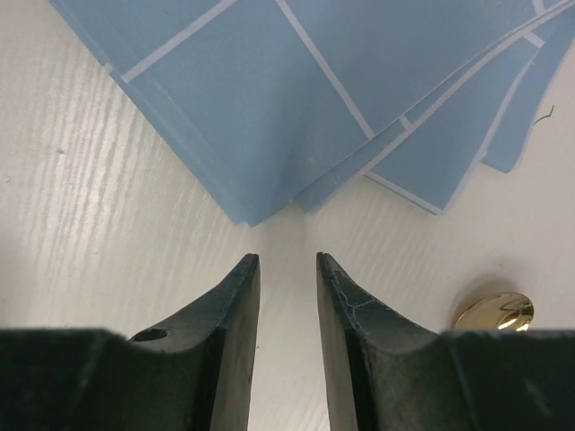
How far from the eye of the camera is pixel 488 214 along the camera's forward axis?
0.611 ft

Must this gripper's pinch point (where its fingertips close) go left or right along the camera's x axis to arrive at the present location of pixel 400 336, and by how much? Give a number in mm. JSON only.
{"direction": "right", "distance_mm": 21}

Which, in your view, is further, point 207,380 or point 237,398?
point 237,398

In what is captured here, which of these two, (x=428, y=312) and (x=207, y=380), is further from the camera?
(x=428, y=312)

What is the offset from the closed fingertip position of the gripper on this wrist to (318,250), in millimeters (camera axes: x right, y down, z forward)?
(14, -1, 29)

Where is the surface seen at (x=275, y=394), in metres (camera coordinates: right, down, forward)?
(-0.006, 0.091, 0.196)

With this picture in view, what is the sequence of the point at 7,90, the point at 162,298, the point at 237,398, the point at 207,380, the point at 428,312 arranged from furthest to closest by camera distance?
the point at 428,312 → the point at 162,298 → the point at 7,90 → the point at 237,398 → the point at 207,380

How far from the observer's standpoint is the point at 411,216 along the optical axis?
0.593ft

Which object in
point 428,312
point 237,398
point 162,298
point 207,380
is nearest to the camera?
point 207,380

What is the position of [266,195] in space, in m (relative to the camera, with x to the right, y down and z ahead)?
(-0.009, -0.008, 0.163)

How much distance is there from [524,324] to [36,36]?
0.245 meters

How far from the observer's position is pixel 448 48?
0.518ft

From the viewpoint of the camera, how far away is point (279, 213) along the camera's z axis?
0.561 ft

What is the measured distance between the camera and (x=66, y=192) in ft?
0.513

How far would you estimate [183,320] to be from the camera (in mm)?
84

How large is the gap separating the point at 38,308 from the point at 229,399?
0.426 feet

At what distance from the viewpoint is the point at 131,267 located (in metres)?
0.168

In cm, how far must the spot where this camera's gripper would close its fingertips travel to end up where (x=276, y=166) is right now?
3.9

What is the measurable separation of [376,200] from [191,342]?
0.127 meters

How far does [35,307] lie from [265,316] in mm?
100

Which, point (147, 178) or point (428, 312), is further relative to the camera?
point (428, 312)

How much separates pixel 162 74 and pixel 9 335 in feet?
0.415

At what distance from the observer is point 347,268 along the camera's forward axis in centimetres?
18.3

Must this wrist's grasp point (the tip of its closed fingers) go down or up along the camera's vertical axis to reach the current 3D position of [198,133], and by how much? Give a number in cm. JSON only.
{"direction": "up", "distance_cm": 4.9}

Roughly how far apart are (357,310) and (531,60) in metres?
0.148

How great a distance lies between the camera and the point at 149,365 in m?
0.044

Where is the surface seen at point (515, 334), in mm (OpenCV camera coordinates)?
(20, 11, 34)
